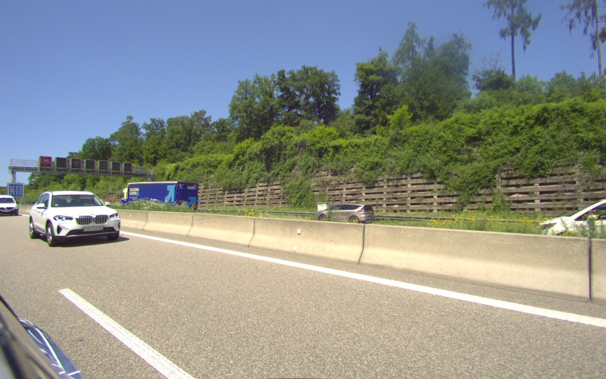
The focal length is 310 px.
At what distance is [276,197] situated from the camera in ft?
134

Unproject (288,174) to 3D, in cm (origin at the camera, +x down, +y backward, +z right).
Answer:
(-169, -4025, -123)

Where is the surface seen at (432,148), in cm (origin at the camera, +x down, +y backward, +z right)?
(-357, -2909, 1236)

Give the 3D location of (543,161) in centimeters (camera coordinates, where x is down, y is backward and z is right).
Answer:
(-188, -2289, 1787)

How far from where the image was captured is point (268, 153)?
43.1 m

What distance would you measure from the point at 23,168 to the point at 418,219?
53.4 metres

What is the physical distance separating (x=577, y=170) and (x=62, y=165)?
203 feet

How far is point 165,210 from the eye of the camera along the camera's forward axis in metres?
13.3

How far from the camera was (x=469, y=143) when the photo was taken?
1050 inches

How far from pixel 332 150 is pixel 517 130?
17.7 metres

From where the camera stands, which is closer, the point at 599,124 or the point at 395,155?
the point at 599,124

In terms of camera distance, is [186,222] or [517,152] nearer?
[186,222]

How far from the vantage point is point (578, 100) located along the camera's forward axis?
74.2 feet

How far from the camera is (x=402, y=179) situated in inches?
1196

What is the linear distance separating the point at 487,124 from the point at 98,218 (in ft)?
91.8

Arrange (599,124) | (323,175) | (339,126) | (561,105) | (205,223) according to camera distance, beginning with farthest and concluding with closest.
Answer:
(339,126) > (323,175) > (561,105) > (599,124) > (205,223)

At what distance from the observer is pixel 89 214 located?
10.9m

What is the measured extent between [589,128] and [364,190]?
17649 millimetres

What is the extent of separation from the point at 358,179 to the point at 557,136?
16438 millimetres

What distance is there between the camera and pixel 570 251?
4.40 meters

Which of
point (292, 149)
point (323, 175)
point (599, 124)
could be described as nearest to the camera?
point (599, 124)

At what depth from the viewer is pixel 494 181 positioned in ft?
81.6
